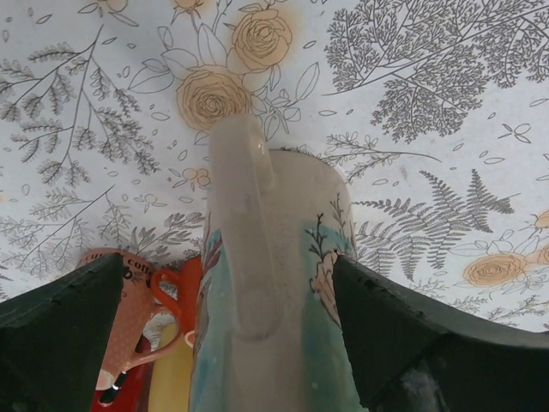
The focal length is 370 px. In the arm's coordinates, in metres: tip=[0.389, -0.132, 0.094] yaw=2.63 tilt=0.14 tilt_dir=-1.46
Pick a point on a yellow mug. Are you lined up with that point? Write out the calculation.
Yellow mug: at (171, 369)
Going straight down, the gripper lands at: (224, 256)
Error right in the image ≈ -0.054 m
Error up in the image ≈ -0.219 m
Image right, in the arm's axes = (cos(yaw), sin(yaw)) = (cos(2.63), sin(2.63)) = (-0.872, 0.490)
Image up, in the arm's axes = (-sin(yaw), cos(yaw)) = (-0.490, -0.872)
Move = error right × image right + error up × image up = -0.054 × (-0.872, 0.490) + (-0.219) × (-0.490, -0.872) = (0.154, 0.165) m
Target = tip + move = (0.389, -0.132) + (0.154, 0.165) = (0.543, 0.033) m
Length of the move = √(0.154² + 0.165²) = 0.226 m
Lined up (within 0.02 m)? 0.226 ≥ 0.02, so no
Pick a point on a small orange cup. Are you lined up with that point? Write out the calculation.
Small orange cup: at (186, 279)
Going straight down, the gripper lands at: (224, 256)
Error right in the image ≈ -0.036 m
Error up in the image ≈ -0.119 m
Image right, in the arm's axes = (cos(yaw), sin(yaw)) = (cos(2.63), sin(2.63)) = (-0.872, 0.490)
Image up, in the arm's axes = (-sin(yaw), cos(yaw)) = (-0.490, -0.872)
Move = error right × image right + error up × image up = -0.036 × (-0.872, 0.490) + (-0.119) × (-0.490, -0.872) = (0.090, 0.086) m
Target = tip + move = (0.389, -0.132) + (0.090, 0.086) = (0.479, -0.046) m
Length of the move = √(0.090² + 0.086²) = 0.124 m
Lined up (within 0.02 m)? 0.124 ≥ 0.02, so no
